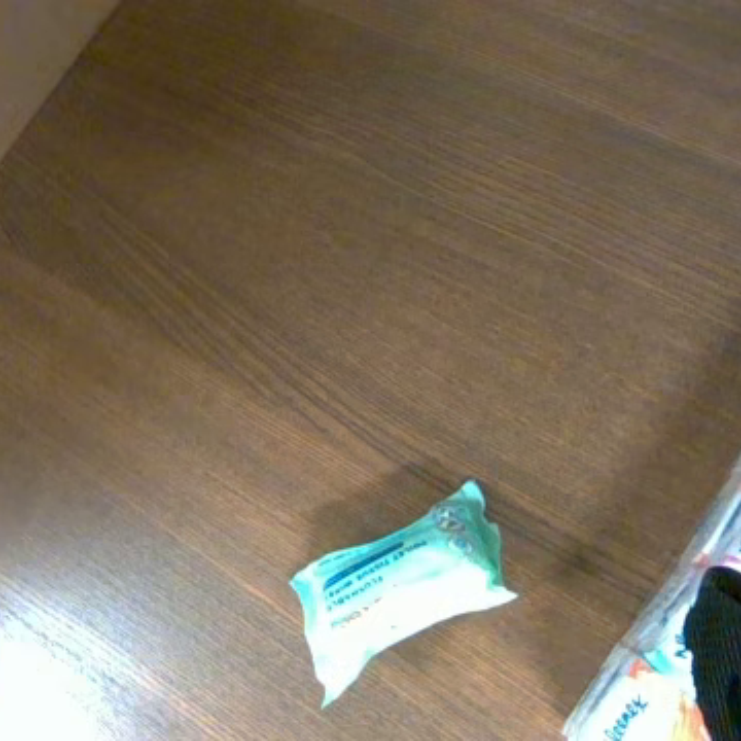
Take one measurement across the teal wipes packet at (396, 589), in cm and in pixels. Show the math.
Physical size: about 11.5 cm
Edge pixels: (307, 641), (498, 531)
Apparent size = sqrt((498 - 307)^2 + (641 - 531)^2) = 220 px
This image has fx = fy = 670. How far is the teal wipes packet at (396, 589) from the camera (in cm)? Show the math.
Depth = focal length * physical size / apparent size = 670 * 11.5 / 220 = 35.0 cm
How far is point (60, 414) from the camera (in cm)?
45.1
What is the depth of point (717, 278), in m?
0.398
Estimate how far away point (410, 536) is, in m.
0.354
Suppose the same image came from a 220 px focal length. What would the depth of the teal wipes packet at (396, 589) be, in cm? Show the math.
Depth = focal length * physical size / apparent size = 220 * 11.5 / 220 = 11.5 cm
